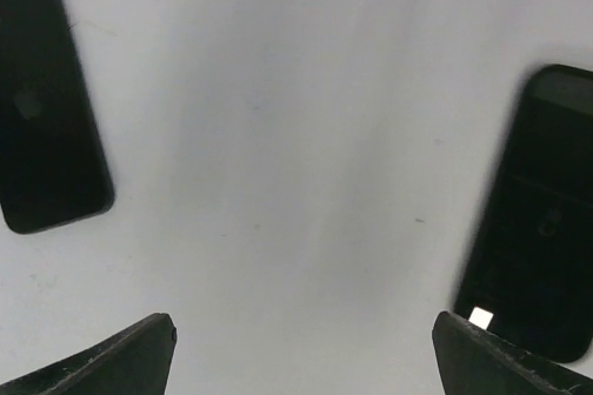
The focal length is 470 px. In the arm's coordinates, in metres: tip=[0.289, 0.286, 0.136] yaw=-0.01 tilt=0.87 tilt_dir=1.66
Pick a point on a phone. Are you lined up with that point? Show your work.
Phone: at (587, 131)
Going straight down, the gripper lands at: (331, 292)
Gap right in the image ≈ 0.138 m
Gap up in the image ≈ 0.086 m
Image right, in the arm's axes = (cos(yaw), sin(yaw)) = (cos(-0.01), sin(-0.01)) = (1.000, -0.010)
Image up, in the arm's axes = (-sin(yaw), cos(yaw)) = (0.010, 1.000)
Move = gap right · image right + gap up · image up = 0.138 · (1.000, -0.010) + 0.086 · (0.010, 1.000) = (0.139, 0.085) m
Goal = tip + move = (0.289, 0.286) + (0.139, 0.085) = (0.428, 0.371) m
Distance to move = √(0.139² + 0.085²) = 0.163 m
Lined up (within 0.02 m)? 0.163 ≥ 0.02, so no
